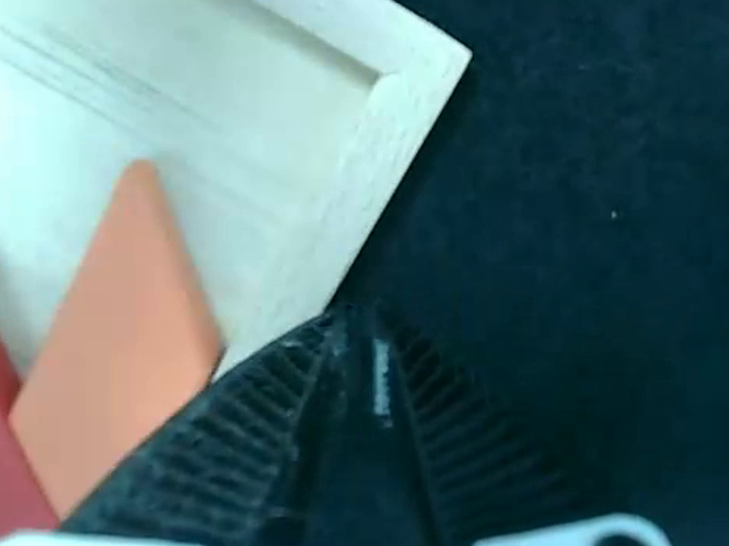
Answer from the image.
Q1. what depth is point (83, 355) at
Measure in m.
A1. 0.123 m

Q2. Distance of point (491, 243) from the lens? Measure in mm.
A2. 117 mm

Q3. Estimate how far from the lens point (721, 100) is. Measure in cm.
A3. 10.8 cm

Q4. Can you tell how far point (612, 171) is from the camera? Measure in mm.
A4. 112 mm

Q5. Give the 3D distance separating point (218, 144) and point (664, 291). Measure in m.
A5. 0.078 m

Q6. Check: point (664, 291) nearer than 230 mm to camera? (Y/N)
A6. Y

